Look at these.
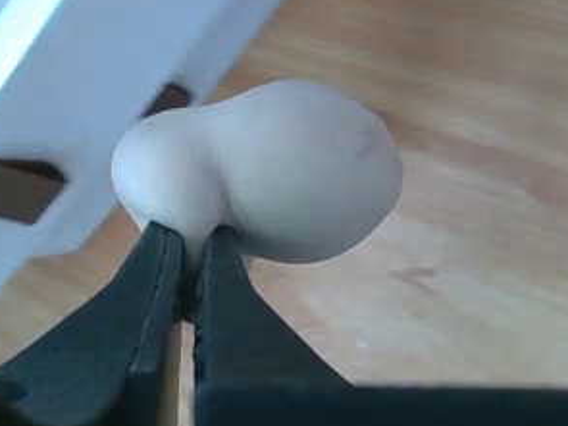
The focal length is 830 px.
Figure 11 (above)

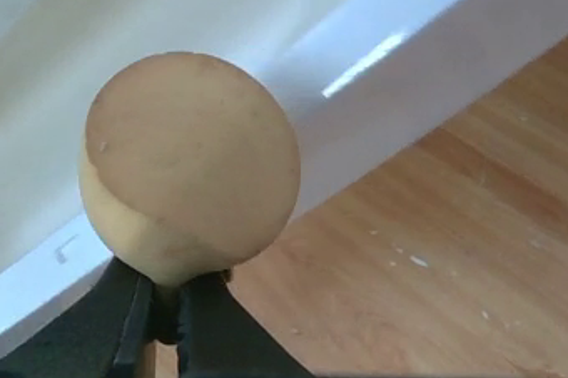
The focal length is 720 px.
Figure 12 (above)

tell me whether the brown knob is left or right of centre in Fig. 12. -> Left
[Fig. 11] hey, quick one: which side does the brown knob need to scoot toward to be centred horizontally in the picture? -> Right
